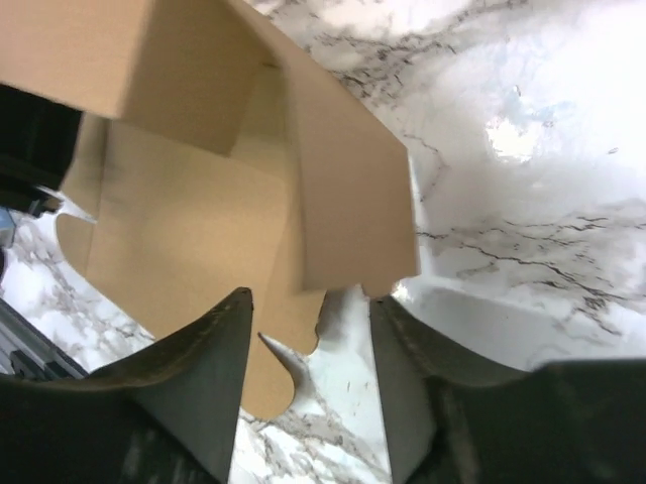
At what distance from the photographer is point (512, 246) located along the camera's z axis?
0.470ft

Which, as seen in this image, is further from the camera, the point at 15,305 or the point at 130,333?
the point at 15,305

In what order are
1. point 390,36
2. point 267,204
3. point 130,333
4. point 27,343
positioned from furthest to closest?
point 27,343 → point 130,333 → point 267,204 → point 390,36

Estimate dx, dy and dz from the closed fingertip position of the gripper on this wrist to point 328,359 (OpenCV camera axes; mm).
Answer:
(7, 39, 52)

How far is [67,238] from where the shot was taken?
0.34 meters

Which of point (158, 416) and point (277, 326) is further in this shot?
point (277, 326)

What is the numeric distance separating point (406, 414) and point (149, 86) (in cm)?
11.4

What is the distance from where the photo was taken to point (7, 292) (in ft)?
1.69

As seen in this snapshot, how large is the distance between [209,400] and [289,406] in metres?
0.14

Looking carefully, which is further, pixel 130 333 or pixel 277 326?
pixel 130 333

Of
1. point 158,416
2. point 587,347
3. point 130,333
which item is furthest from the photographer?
point 130,333

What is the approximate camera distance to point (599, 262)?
0.420 feet

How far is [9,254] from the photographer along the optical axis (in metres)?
0.50

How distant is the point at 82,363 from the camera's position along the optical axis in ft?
1.29

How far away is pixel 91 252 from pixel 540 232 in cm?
33.8

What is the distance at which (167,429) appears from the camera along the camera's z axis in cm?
6.8

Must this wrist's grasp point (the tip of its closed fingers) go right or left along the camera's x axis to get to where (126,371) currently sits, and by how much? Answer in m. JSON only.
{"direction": "left", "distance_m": 0.031}

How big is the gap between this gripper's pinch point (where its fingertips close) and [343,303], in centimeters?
4.6

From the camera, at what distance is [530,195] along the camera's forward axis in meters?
0.14

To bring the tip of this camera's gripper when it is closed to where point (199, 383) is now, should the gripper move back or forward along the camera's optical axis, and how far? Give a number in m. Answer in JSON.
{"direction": "back", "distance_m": 0.063}

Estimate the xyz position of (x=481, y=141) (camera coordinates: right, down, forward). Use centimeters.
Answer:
(5.8, -3.8, 14.6)

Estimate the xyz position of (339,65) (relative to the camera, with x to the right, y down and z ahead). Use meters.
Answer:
(0.006, -0.081, 0.178)

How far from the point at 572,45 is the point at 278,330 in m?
0.18

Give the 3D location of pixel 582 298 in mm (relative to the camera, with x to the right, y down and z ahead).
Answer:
(87, 18, 132)

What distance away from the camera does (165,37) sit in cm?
11.6

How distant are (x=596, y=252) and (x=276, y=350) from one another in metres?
0.16

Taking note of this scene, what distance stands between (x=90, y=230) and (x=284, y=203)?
215mm
